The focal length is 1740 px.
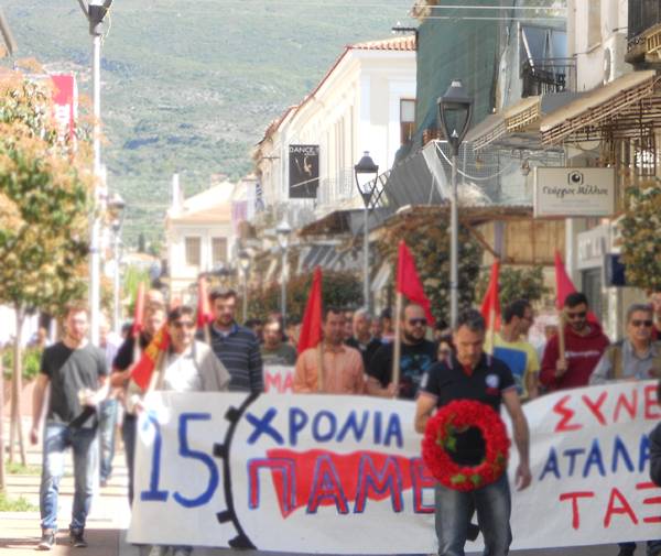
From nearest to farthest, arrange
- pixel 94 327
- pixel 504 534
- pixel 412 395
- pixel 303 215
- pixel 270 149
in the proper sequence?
pixel 504 534 → pixel 412 395 → pixel 94 327 → pixel 270 149 → pixel 303 215

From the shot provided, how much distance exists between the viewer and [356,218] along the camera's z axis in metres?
29.5

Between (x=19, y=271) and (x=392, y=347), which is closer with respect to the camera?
(x=392, y=347)

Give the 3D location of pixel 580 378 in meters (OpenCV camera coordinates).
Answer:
(1.81, 0.73, 12.62)

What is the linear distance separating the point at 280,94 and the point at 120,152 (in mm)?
3791

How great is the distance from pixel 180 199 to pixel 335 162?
134 ft

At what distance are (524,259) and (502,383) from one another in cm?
2387

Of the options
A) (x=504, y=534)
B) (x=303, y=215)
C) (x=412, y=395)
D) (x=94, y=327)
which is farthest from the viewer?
(x=303, y=215)

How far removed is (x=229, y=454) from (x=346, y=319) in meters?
2.69

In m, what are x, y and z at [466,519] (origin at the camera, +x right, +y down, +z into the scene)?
(0.74, 1.31, 9.47)

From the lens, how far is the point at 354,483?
1066 cm

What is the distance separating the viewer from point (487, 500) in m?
9.45

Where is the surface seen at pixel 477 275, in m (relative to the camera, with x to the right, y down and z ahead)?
(2.65, -0.04, 31.48)

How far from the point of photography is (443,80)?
2794cm

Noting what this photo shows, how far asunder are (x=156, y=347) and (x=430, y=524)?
223 centimetres

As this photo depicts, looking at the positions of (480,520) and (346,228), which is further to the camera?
(346,228)

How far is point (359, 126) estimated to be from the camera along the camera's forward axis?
88.8ft

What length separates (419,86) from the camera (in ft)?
92.0

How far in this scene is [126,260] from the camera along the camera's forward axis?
79.8 m

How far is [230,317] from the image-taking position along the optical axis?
40.3ft

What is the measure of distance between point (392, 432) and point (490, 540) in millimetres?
1361

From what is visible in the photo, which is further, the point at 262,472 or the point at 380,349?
the point at 380,349

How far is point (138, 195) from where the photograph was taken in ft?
131
